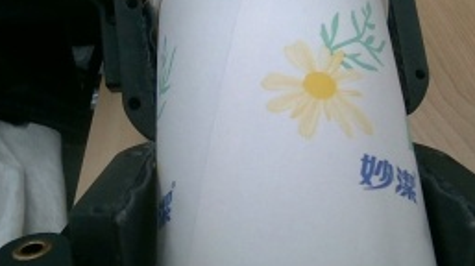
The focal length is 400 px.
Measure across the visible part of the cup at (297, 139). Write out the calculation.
Real size: about 4.8 cm
Edge pixels: (156, 140), (410, 139)
Size in pixels = sqrt((410 - 156)^2 + (140 - 139)^2) = 254 px
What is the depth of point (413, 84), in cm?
11.5
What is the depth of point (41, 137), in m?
0.329
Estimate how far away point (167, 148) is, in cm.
7.4
